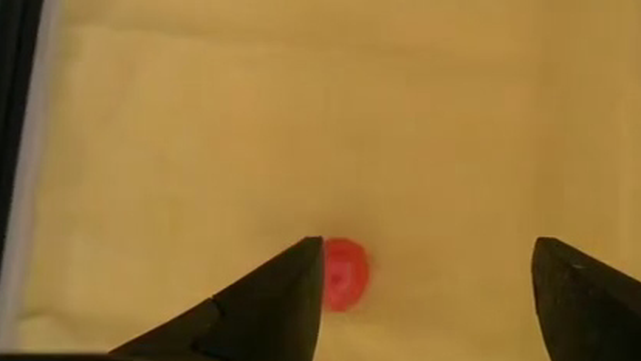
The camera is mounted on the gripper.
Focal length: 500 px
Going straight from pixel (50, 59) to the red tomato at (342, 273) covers 15.2 centimetres.
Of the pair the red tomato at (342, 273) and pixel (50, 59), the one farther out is pixel (50, 59).
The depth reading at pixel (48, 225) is 21.8 centimetres.
